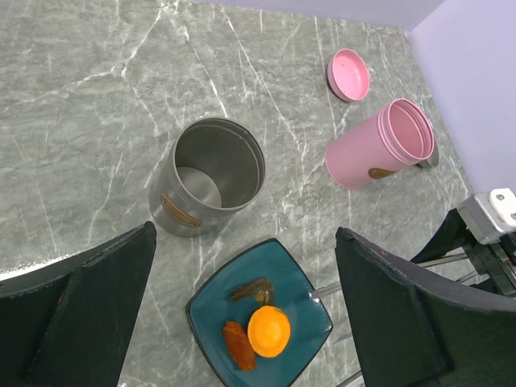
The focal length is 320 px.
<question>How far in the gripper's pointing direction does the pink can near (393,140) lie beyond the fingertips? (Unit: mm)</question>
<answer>About 288 mm</answer>
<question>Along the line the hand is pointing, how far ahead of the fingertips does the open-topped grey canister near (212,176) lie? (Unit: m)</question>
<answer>About 0.236 m</answer>
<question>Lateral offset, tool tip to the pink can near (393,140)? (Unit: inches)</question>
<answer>Right by 8.2 in</answer>
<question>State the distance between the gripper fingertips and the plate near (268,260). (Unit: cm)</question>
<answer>About 33.2 cm</answer>
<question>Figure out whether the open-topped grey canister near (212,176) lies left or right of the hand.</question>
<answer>Left</answer>
